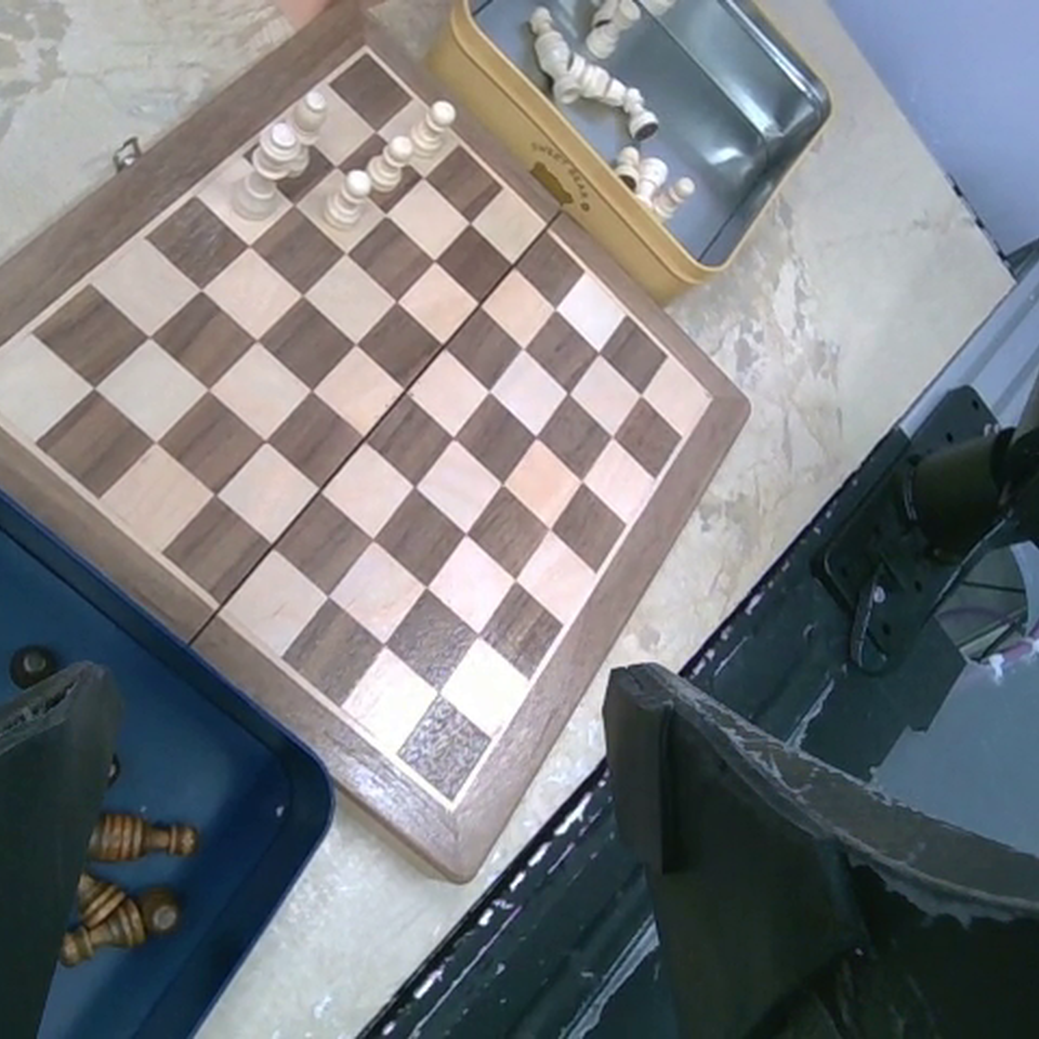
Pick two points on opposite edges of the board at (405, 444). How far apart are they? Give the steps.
Real size ≈ 28.5 cm
Endpoints: (100, 190), (622, 625)
Apparent size = √((622 - 100)² + (625 - 190)²) = 679 px
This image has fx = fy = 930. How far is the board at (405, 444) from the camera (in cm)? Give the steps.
Distance = focal length · real size / apparent size = 930 · 28.5 / 679 = 39.0 cm
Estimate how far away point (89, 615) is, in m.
0.34
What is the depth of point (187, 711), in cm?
35.0
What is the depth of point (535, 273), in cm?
44.5
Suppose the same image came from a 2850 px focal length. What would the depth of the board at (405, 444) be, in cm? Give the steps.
Distance = focal length · real size / apparent size = 2850 · 28.5 / 679 = 119.6 cm
